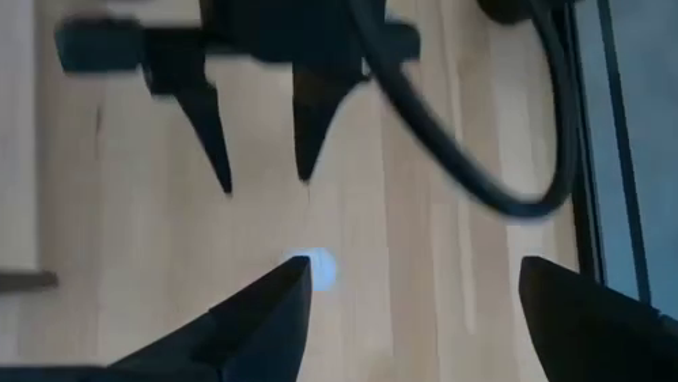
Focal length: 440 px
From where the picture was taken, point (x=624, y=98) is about 183.9 centimeters away.
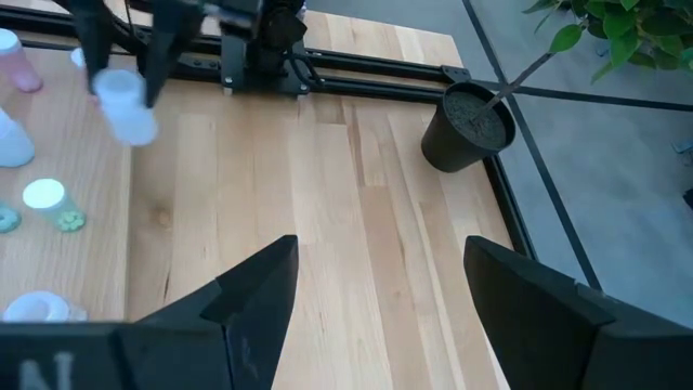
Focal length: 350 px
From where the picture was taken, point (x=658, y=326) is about 5.6 centimeters away.
